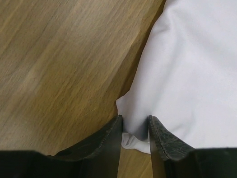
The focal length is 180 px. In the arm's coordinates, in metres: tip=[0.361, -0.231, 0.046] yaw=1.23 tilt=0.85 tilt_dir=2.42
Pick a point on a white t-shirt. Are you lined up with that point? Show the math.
White t-shirt: at (213, 70)
Where the gripper would land, going straight down: (134, 118)
Error right in the image ≈ 0.093 m
Error up in the image ≈ 0.042 m
Image right, in the arm's axes = (cos(yaw), sin(yaw)) = (cos(1.23), sin(1.23)) = (0.334, 0.942)
Image up, in the arm's axes = (-sin(yaw), cos(yaw)) = (-0.942, 0.334)
Move = error right × image right + error up × image up = 0.093 × (0.334, 0.942) + 0.042 × (-0.942, 0.334) = (-0.009, 0.102) m
Goal = tip + move = (0.361, -0.231) + (-0.009, 0.102) = (0.352, -0.129) m
Distance to move = √((-0.009)² + 0.102²) = 0.102 m
Lined up (within 0.02 m)? 0.102 ≥ 0.02, so no
